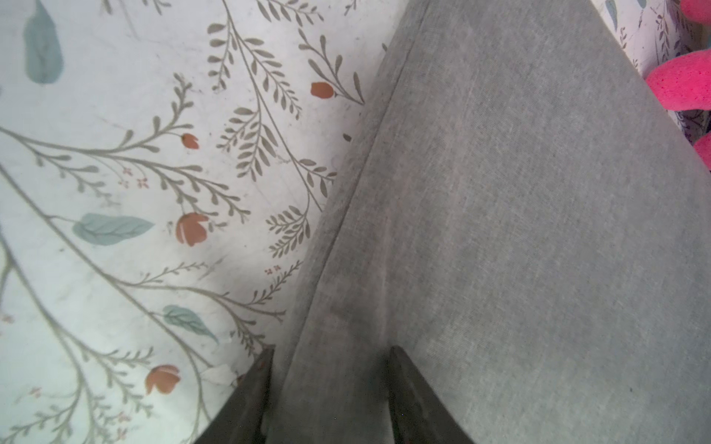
- Need the closer of the surface at (x=73, y=45) and the surface at (x=241, y=413) to the camera.
a) the surface at (x=241, y=413) b) the surface at (x=73, y=45)
- a
- From where this photo was taken, how far away is the surface at (x=449, y=129)?
a) 24 cm b) 11 cm
- b
- Camera-to-surface at (x=428, y=112) range?
a) 16 cm b) 23 cm c) 34 cm d) 11 cm
- d
- In terms of depth, which comes first from the camera: the surface at (x=151, y=275) or the surface at (x=563, y=401)?
a) the surface at (x=151, y=275) b) the surface at (x=563, y=401)
- a
- Camera distance of the surface at (x=477, y=417)?
a) 11 cm b) 2 cm c) 6 cm d) 3 cm
- a
- How much is the distance from the surface at (x=241, y=413) to the surface at (x=477, y=417)?
a) 7 cm b) 11 cm
- b
